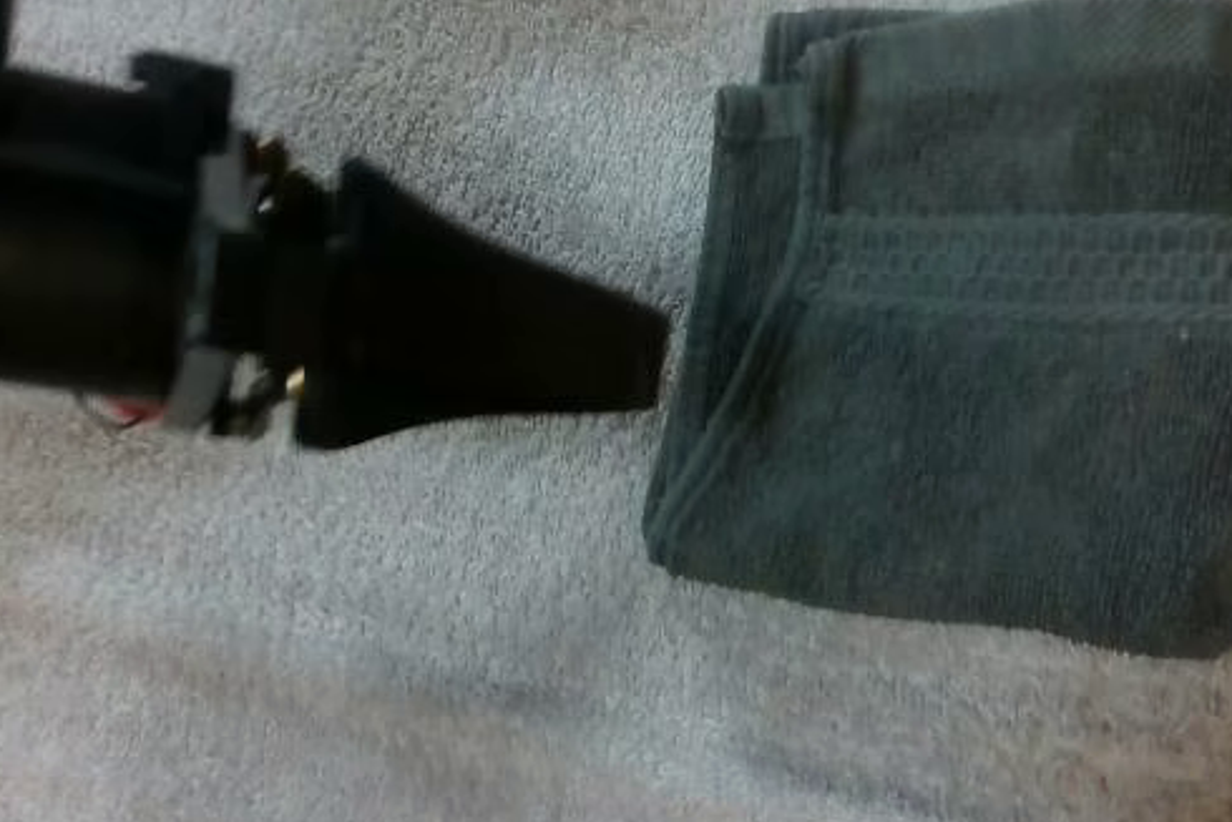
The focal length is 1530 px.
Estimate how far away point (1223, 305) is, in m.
0.34
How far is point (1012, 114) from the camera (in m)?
0.36
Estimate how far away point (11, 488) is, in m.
0.49
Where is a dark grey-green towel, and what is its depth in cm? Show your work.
Location: (984, 390)
Endpoints: (943, 619), (1030, 4)
Size in the image = sqrt((1030 - 943)**2 + (619 - 4)**2) = 621 px
True size ~ 14.7 cm
Distance = focal length * true size / size in the image = 1530 * 14.7 / 621 = 36.2 cm
